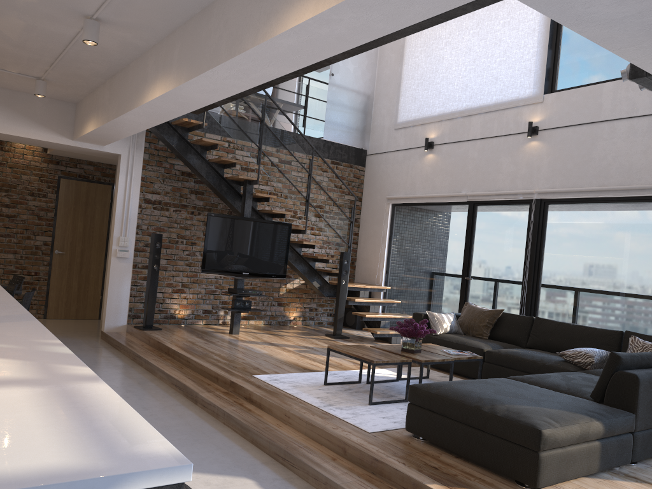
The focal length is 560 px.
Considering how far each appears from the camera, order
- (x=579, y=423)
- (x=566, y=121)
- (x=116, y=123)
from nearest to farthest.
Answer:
(x=579, y=423)
(x=116, y=123)
(x=566, y=121)

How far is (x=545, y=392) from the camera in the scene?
12.3 feet

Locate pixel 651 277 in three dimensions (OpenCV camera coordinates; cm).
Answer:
(328, 25, 569)

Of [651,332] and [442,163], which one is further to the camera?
[442,163]

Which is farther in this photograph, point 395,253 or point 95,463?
point 395,253

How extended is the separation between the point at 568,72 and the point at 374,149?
3.41 metres

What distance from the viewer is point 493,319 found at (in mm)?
6391

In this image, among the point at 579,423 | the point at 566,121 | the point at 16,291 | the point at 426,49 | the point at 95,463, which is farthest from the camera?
the point at 426,49

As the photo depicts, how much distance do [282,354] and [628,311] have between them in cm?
367

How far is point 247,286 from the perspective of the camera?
8.27 metres

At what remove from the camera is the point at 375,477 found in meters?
3.22

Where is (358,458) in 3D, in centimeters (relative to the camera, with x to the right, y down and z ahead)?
(19, 123, 339)

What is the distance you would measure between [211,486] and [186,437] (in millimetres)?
816

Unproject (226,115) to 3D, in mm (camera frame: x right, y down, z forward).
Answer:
(-1218, -1682, 6901)

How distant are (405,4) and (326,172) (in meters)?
6.62

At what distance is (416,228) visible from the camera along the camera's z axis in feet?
27.7

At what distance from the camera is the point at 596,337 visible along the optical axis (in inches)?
216

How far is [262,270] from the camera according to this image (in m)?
7.33

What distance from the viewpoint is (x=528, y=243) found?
6.83 m

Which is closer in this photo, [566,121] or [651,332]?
[651,332]

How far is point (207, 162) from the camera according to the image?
728cm

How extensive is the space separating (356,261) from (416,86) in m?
2.92

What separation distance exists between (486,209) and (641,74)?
3.85m
